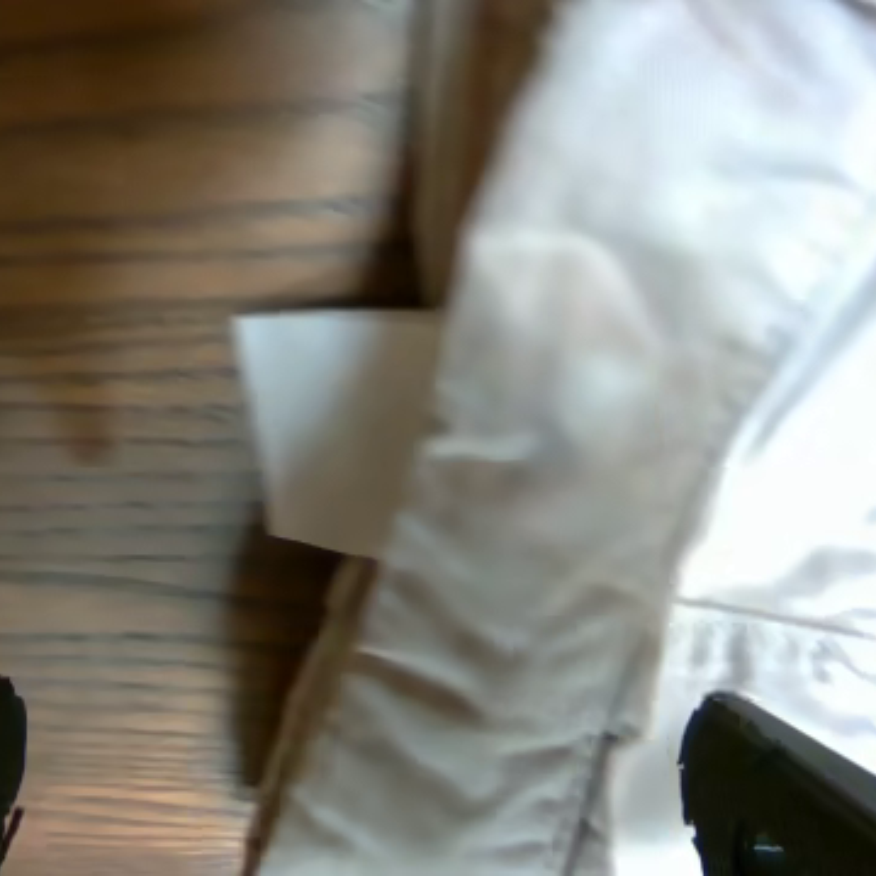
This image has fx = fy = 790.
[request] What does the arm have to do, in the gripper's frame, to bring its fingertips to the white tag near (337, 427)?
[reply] Left by 3 mm, up by 22 mm and forward by 36 mm
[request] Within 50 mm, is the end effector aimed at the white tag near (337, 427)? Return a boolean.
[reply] True
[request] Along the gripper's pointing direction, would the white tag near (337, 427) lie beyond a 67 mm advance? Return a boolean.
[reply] False
